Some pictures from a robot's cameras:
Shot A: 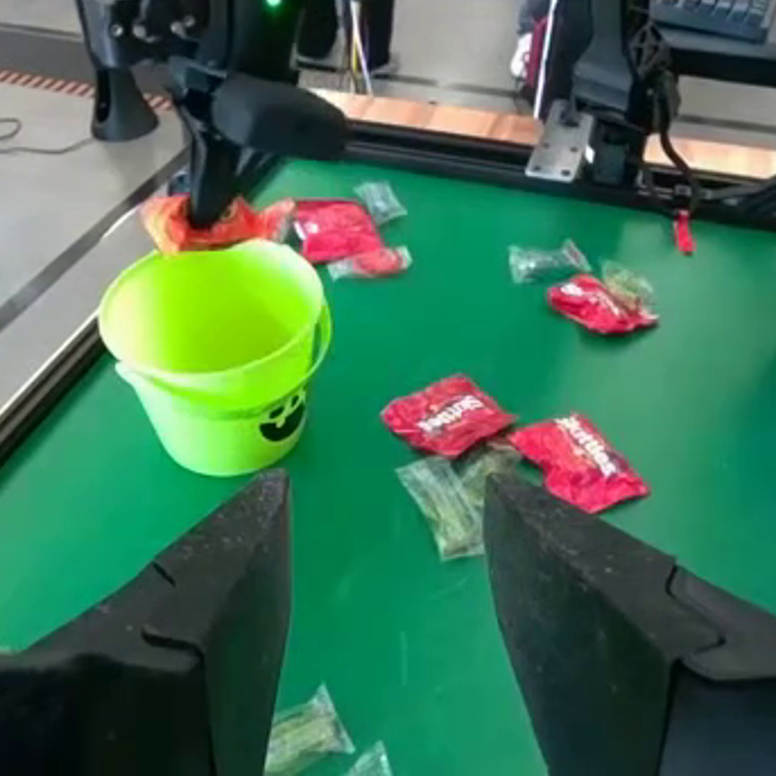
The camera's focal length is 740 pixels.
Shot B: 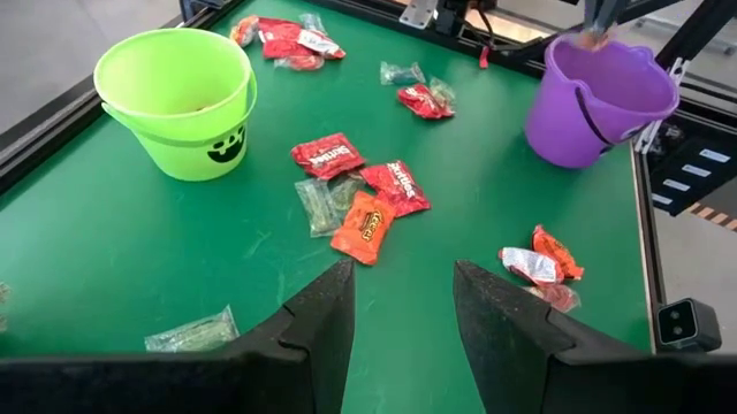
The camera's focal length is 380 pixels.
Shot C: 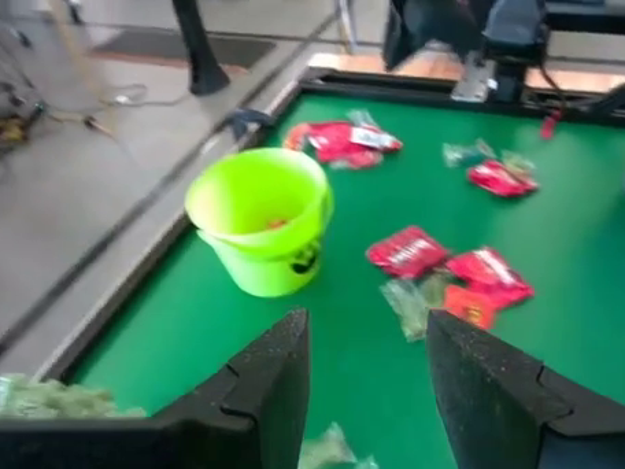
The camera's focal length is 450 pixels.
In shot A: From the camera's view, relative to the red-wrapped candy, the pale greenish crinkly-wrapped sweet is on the left.
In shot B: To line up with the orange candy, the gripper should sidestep left.
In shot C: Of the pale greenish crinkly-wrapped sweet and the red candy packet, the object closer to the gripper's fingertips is the pale greenish crinkly-wrapped sweet.
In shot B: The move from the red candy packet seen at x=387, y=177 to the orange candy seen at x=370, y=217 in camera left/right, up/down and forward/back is 2.2 cm left, 5.0 cm down and 4.2 cm back.
